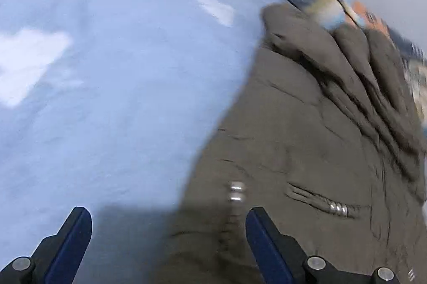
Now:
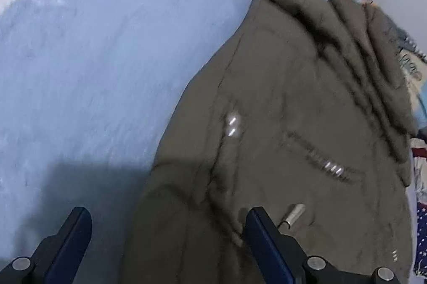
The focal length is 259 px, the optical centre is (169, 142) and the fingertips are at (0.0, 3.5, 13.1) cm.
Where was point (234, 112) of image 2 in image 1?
[238, 176]
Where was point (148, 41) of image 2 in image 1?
[160, 114]
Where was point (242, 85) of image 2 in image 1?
[246, 148]
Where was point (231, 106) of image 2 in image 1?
[236, 170]
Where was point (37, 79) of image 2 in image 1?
[66, 161]
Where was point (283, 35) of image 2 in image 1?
[285, 86]
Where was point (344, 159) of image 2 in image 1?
[349, 197]
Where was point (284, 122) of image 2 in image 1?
[288, 174]
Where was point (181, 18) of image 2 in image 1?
[188, 83]
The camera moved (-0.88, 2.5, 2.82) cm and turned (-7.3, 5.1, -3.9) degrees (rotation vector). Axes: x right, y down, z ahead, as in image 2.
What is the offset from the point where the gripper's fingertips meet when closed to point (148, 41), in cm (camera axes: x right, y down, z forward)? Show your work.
Same point in image 1: (160, 114)
Lens distortion: too large to triangulate
Estimated depth ~ 19.3 cm
Right of the camera ~ -1.6 cm
Down from the camera ~ -7.9 cm
Offset = (right, down, depth) - fingertips = (-1.6, -7.9, 19.3) - (0.0, 3.5, 13.1) = (-1.6, -11.4, 6.2) cm
Is that point where the fingertips would close? no
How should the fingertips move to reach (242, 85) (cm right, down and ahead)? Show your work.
Same point in image 1: (246, 148)
Lens distortion: too large to triangulate
Estimated depth ~ 18.2 cm
Right of the camera ~ 5.4 cm
Down from the camera ~ -4.2 cm
Offset = (right, down, depth) - fingertips = (5.4, -4.2, 18.2) - (0.0, 3.5, 13.1) = (5.4, -7.7, 5.1) cm
Is that point where the fingertips would close? no
